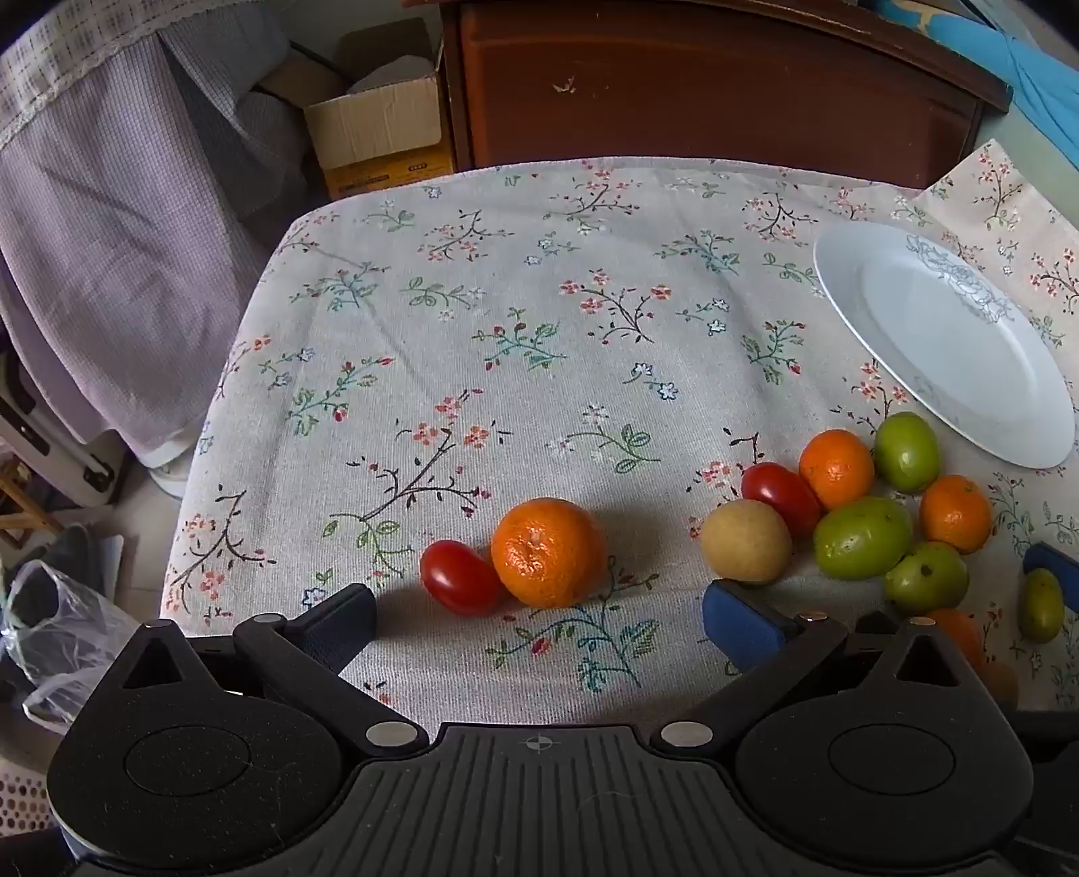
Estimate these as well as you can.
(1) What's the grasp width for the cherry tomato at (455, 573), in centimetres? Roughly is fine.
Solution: 2 centimetres.
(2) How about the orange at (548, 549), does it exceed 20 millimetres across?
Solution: Yep.
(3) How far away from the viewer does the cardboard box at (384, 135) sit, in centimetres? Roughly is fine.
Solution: 37 centimetres.
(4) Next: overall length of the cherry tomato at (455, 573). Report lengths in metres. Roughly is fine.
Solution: 0.03 metres.
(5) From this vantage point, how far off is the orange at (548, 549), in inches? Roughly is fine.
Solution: 5 inches.
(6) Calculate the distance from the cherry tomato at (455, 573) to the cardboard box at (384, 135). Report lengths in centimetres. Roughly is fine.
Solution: 42 centimetres.
